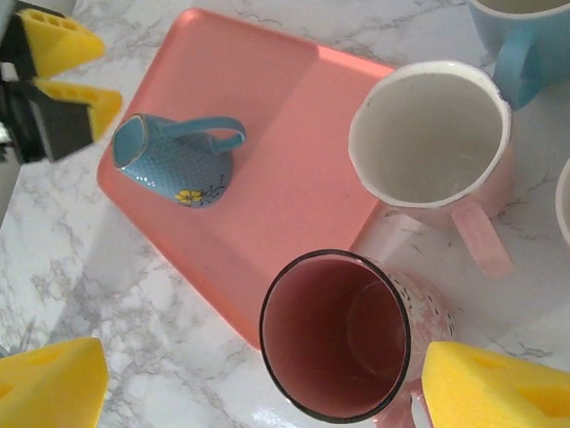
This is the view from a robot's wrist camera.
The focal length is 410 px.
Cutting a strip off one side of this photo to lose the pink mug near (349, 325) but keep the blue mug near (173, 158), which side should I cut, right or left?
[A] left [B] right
[B] right
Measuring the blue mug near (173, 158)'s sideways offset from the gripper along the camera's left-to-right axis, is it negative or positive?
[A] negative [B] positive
[A] negative
